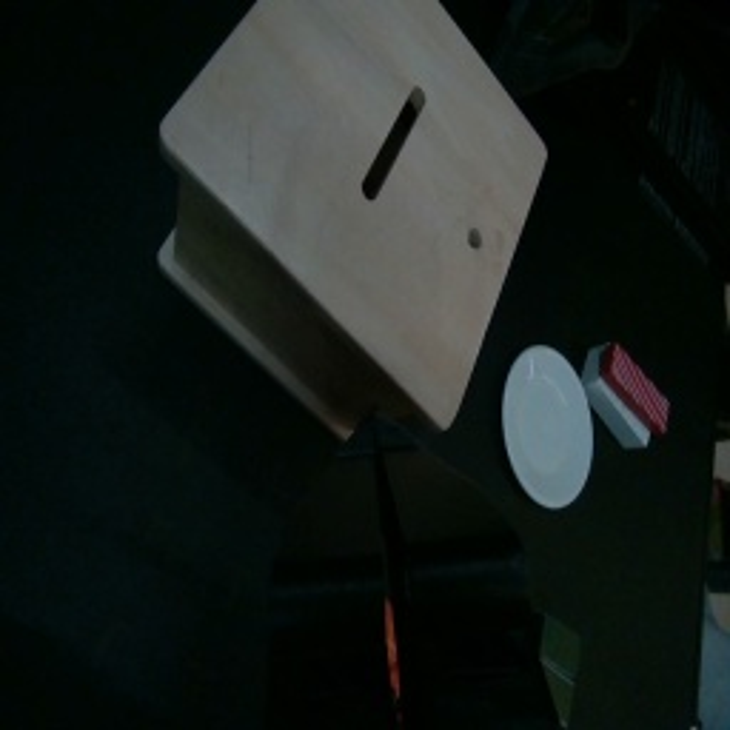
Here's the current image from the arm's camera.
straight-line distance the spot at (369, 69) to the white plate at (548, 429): 27.5cm
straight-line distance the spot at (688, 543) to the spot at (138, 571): 49.5cm
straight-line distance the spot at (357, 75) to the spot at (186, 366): 15.9cm
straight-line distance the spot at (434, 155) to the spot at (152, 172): 17.8cm
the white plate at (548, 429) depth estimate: 38.0cm
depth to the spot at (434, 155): 21.0cm
